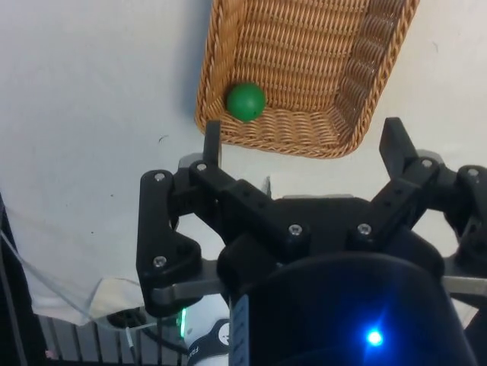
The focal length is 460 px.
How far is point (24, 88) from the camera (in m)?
0.558
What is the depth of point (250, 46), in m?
0.510
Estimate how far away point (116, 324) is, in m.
0.857
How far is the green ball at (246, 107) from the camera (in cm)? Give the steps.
Real size ~ 4.3 cm
Opposite edges: (246, 83), (246, 121)
Size in the image = 121 - 83 = 38 px
Distance from the camera = focal length * real size / size in the image = 460 * 4.3 / 38 = 52.1 cm
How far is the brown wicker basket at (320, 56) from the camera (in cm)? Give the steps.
Real size ~ 19.3 cm
Opposite edges: (201, 78), (386, 78)
Size in the image = 386 - 201 = 185 px
Distance from the camera = focal length * real size / size in the image = 460 * 19.3 / 185 = 48.0 cm
